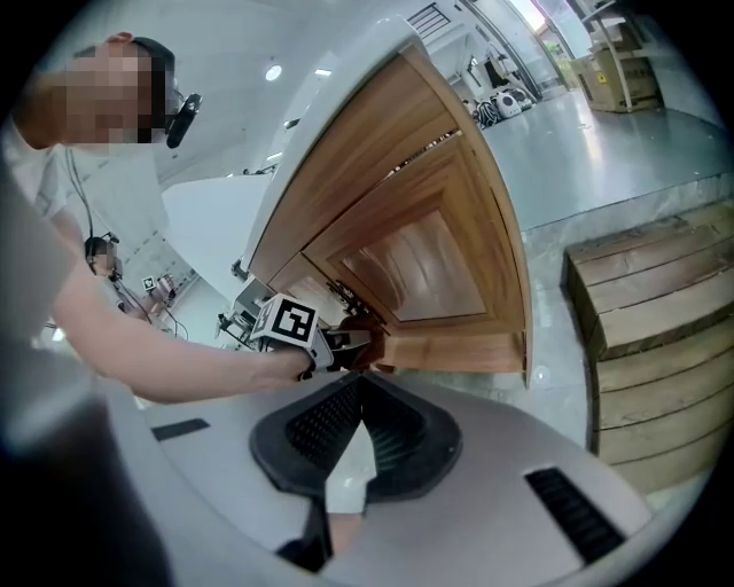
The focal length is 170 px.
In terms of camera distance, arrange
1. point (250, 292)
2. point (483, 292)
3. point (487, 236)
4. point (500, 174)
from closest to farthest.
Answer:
point (500, 174)
point (487, 236)
point (483, 292)
point (250, 292)

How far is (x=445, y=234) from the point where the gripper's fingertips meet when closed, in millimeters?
156

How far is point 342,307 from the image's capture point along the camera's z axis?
0.390 m

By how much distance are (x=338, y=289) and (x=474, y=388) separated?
0.591 m

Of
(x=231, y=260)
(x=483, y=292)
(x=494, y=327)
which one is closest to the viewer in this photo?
(x=483, y=292)

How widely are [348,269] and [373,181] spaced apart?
6.01 inches

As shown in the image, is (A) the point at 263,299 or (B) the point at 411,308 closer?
(B) the point at 411,308

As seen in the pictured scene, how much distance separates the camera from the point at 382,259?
9.28 inches

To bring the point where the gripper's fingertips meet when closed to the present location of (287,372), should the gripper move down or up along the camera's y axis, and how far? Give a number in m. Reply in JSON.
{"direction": "down", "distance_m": 0.058}

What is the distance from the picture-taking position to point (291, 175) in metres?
0.174

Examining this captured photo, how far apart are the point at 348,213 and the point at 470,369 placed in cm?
54.6

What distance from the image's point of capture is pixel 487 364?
16.73 inches

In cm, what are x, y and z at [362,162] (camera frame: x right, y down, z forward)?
(-0.2, -11.8, 14.0)

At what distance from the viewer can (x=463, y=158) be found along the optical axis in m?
0.106

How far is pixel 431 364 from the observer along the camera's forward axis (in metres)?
0.561

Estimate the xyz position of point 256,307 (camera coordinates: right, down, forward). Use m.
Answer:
(-0.728, 0.128, 1.041)

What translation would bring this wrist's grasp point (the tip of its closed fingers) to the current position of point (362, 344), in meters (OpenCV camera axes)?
(0.002, 0.048, 0.199)

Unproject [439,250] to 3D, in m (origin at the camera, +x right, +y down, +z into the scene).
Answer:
(0.085, -0.044, 0.187)

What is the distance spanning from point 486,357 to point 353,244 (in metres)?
0.509

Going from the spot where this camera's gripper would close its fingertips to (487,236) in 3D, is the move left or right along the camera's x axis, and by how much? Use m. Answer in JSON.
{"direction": "right", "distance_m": 0.127}

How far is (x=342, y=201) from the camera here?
0.182 meters

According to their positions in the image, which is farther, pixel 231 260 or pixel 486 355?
pixel 231 260

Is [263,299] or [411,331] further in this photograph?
[263,299]

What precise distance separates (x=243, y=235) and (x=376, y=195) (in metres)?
4.256

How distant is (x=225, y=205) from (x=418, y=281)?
15.721ft

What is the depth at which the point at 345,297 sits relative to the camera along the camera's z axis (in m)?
0.337

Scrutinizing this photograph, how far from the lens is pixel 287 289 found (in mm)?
451
